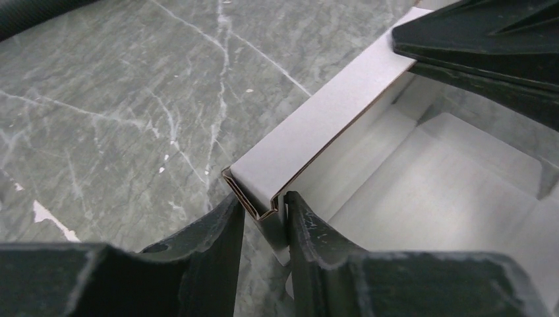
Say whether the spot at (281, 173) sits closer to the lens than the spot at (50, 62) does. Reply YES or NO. YES
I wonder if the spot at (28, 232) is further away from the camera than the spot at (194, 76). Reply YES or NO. NO
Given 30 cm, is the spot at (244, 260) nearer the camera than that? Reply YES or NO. YES
